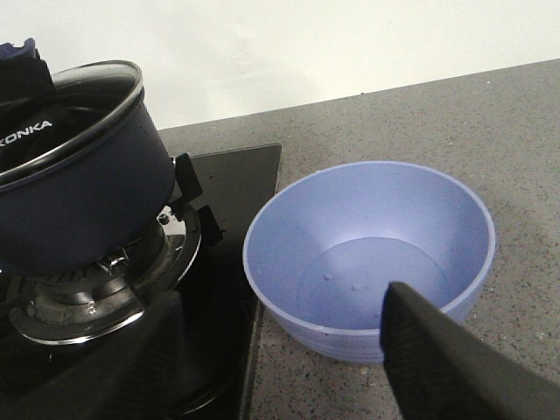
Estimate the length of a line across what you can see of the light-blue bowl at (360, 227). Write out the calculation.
Physical size: about 13.9 cm
Edges: (267, 307), (479, 200)
Apparent size = sqrt((479 - 267)^2 + (307 - 200)^2) = 237 px
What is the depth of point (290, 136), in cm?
51.8
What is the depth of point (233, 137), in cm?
55.0
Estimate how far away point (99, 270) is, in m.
0.336
